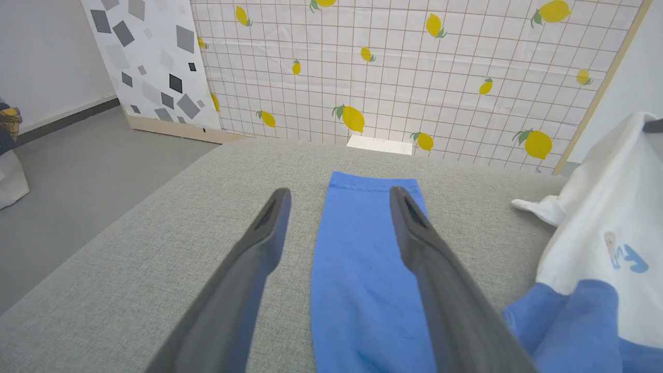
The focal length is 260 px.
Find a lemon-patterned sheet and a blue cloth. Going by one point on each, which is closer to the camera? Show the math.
Lemon-patterned sheet: pixel (463, 76), depth: about 74.1 cm
Blue cloth: pixel (369, 329), depth: about 17.4 cm
Compare the depths: 17.4 < 74.1
Answer: blue cloth
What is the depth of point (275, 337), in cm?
17.3
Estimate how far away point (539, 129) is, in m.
0.754
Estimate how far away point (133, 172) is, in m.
1.015
